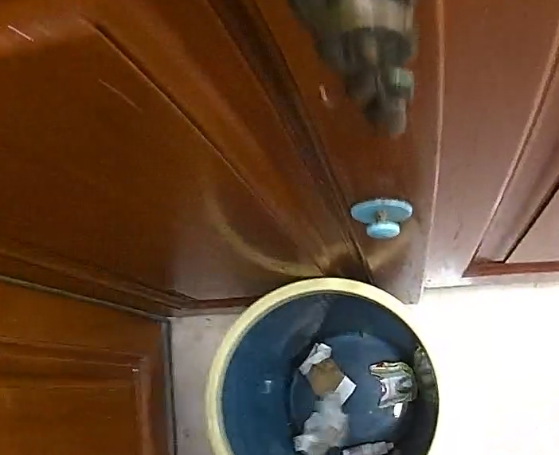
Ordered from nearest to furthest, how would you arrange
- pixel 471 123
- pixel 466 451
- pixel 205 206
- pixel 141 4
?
1. pixel 141 4
2. pixel 471 123
3. pixel 205 206
4. pixel 466 451

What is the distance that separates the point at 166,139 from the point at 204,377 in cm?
55.0

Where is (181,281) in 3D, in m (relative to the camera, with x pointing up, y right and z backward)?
(-0.054, -0.098, -0.482)

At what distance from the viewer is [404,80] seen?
16.1 cm

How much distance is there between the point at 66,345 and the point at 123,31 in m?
0.413

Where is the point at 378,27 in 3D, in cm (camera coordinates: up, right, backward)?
(5.9, 3.0, -13.2)

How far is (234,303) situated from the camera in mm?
629

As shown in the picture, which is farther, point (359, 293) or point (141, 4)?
point (359, 293)

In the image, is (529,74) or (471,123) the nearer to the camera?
(529,74)

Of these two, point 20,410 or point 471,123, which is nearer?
point 471,123

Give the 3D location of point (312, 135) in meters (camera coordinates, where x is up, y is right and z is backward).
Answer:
(0.040, 0.015, -0.210)

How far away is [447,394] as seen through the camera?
41.2 centimetres

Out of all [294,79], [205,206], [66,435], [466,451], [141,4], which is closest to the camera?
[141,4]

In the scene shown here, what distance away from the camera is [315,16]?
0.133 metres

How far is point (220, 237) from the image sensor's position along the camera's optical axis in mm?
354

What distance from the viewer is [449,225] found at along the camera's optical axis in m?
0.368

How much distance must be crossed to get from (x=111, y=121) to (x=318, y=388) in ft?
1.776

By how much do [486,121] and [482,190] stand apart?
98 millimetres

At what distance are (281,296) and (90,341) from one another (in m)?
0.225

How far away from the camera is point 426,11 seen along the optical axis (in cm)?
13.2

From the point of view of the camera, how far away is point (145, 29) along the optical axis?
0.454 feet

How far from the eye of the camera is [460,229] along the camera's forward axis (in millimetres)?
383

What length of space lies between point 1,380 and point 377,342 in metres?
0.476
